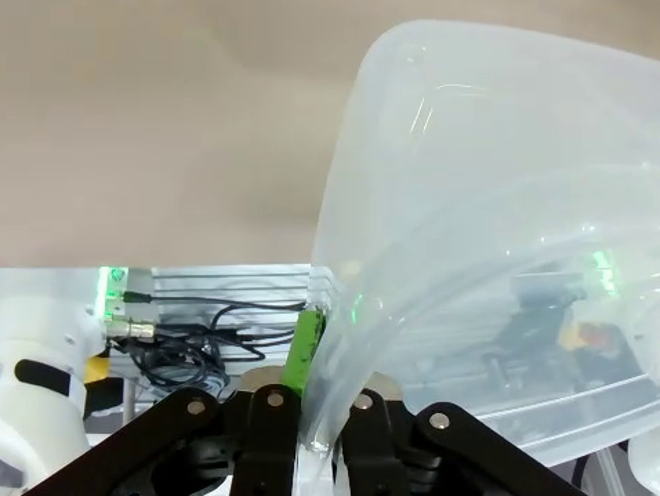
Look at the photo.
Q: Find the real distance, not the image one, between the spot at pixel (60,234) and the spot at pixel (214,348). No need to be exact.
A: 43 centimeters
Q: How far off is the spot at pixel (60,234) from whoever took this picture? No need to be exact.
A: 33 centimeters
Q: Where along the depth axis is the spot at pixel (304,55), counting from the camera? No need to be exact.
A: 26 centimeters
